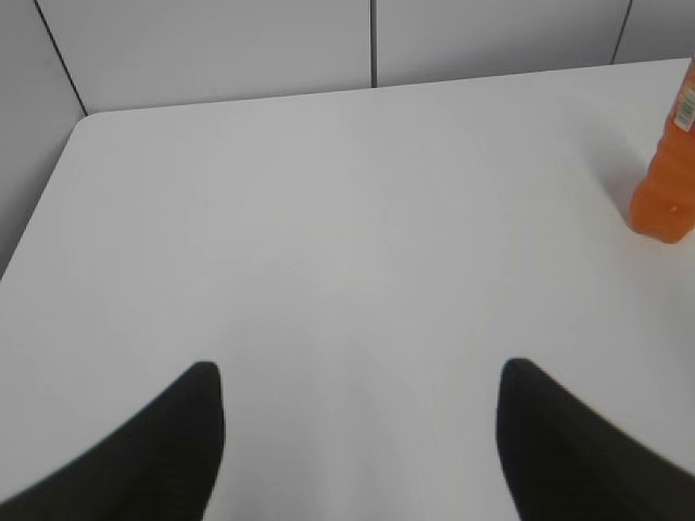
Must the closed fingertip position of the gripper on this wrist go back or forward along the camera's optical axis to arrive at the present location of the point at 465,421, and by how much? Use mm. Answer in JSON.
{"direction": "forward", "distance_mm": 264}

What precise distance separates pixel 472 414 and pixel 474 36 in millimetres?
528

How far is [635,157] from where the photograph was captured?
0.60 meters

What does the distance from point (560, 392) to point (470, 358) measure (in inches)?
13.03

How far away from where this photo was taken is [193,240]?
1.760 ft

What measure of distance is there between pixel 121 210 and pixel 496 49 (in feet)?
1.74

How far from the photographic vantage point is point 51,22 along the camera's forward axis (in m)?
0.65

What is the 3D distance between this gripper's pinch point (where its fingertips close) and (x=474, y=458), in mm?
282

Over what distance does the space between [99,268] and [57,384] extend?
12.6 centimetres

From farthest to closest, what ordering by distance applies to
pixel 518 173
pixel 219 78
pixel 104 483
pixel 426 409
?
pixel 219 78
pixel 518 173
pixel 426 409
pixel 104 483

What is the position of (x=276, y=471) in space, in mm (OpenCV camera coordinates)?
(-48, 156, 366)

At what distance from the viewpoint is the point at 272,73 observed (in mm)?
721

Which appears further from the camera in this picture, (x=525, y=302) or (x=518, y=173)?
(x=518, y=173)

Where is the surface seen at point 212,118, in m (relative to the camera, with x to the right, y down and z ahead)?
(-0.178, -0.163, 0.704)

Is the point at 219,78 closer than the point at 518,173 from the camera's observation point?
No

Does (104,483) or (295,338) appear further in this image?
(295,338)

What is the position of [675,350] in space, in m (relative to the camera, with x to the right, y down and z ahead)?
(0.255, 0.083, 0.419)

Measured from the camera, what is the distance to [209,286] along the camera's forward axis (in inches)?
19.34

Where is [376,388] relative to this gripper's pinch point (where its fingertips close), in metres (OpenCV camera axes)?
(0.019, 0.075, 0.287)

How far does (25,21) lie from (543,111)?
2.039 feet

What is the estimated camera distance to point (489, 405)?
1.289 ft

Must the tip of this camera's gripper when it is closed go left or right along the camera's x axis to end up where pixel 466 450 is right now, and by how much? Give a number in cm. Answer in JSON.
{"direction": "right", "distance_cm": 7.9}

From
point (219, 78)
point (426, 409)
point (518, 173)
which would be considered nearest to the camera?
point (426, 409)

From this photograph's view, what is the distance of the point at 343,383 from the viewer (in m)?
0.41

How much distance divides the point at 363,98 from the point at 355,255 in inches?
11.70

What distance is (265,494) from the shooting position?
0.36m

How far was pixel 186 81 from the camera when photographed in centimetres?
71.9
